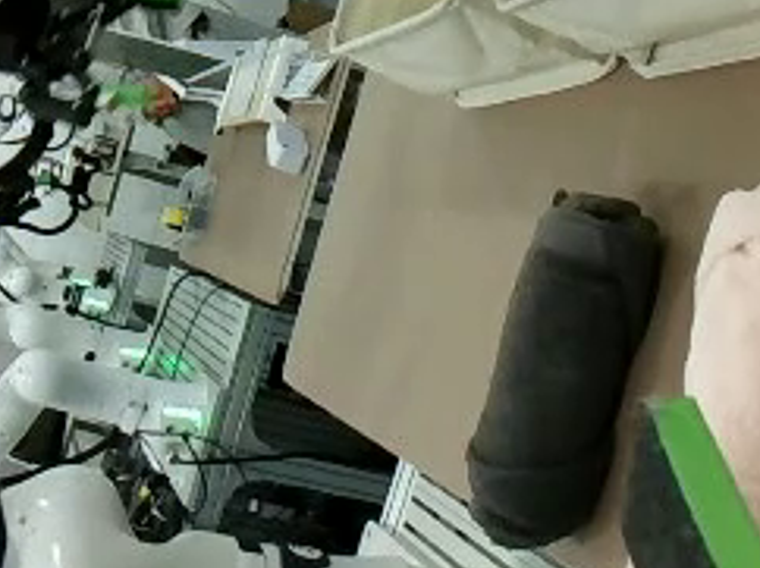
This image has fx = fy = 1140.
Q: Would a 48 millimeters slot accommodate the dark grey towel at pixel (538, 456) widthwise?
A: no
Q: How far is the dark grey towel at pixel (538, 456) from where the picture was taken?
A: 61.7 centimeters.
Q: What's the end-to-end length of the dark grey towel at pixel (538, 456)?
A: Maybe 20.8 centimeters.
